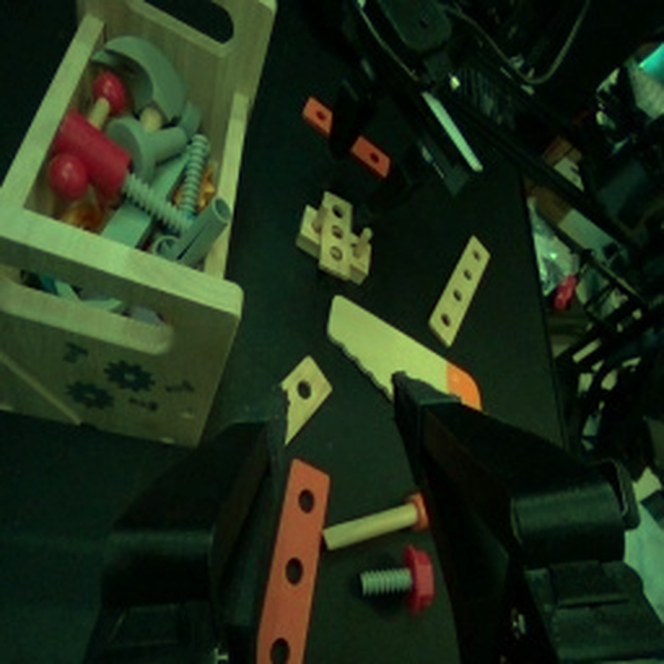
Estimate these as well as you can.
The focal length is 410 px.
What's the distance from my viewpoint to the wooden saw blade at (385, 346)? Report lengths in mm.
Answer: The estimated depth of the wooden saw blade at (385, 346) from the camera is 363 millimeters.
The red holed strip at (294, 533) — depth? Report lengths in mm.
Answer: The camera sees the red holed strip at (294, 533) at a depth of 266 millimeters.
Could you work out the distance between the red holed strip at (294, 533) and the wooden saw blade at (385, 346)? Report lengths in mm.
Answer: distance from the red holed strip at (294, 533) to the wooden saw blade at (385, 346) is roughly 151 millimeters
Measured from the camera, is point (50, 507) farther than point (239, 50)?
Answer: nope
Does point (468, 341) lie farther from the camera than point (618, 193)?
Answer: nope
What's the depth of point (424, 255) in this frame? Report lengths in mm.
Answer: Measured from the camera, point (424, 255) is 442 millimeters away.
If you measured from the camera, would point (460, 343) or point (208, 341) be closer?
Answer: Between point (208, 341) and point (460, 343), the nearer to the camera turns out to be point (208, 341).
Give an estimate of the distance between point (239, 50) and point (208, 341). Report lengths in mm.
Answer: Going straight from point (239, 50) to point (208, 341) covers 189 millimeters.
